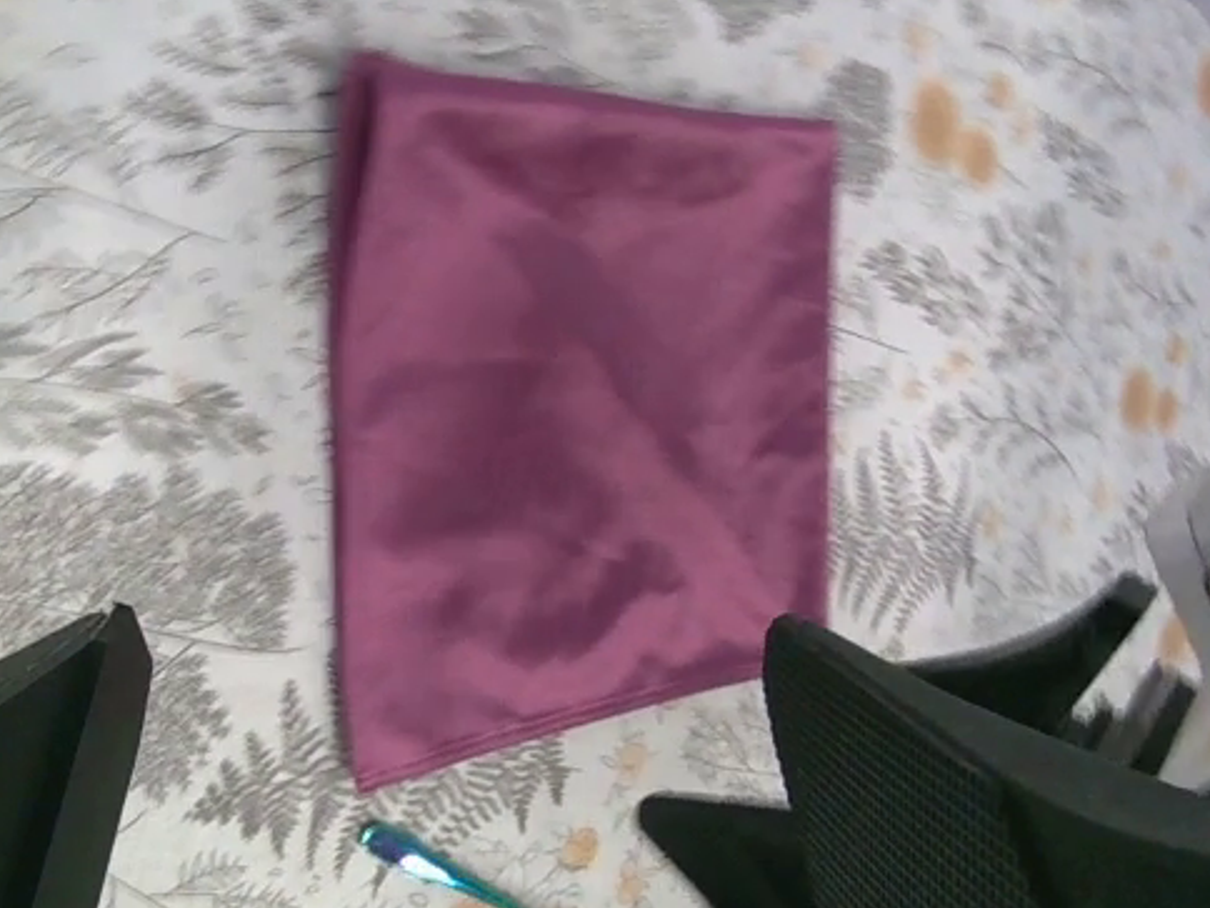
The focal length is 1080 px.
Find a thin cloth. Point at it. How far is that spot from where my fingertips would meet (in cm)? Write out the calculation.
Where the fingertips would meet: at (446, 625), depth ≈ 14.9 cm
Thin cloth: at (578, 233), depth ≈ 39.5 cm
Ahead = object depth - fingertip depth = 39.5 - 14.9 = 24.6 cm
Right of the fingertips ≈ 4.5 cm
Down from the fingertips ≈ -11.2 cm
Total distance = sqrt(ahead^2 + right^2 + down^2) = sqrt(24.6^2 + 4.5^2 + (-11.2)^2) = 27.4 cm
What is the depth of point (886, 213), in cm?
50.4
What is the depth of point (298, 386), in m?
0.350
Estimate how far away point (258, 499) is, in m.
0.346
